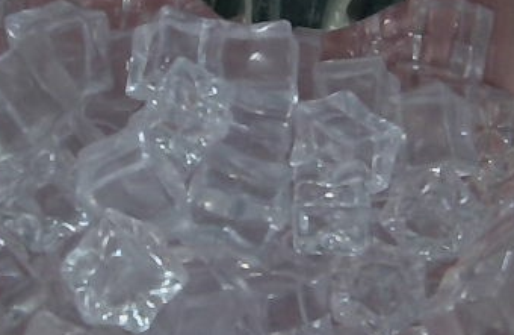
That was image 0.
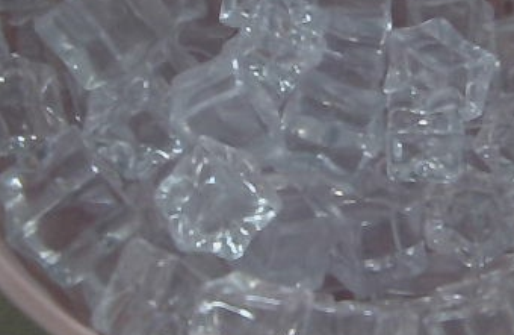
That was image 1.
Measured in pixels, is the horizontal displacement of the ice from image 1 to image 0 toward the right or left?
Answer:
left
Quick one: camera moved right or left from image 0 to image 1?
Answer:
left
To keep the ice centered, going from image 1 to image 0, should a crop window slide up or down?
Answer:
down
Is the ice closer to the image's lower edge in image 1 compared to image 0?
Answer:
no
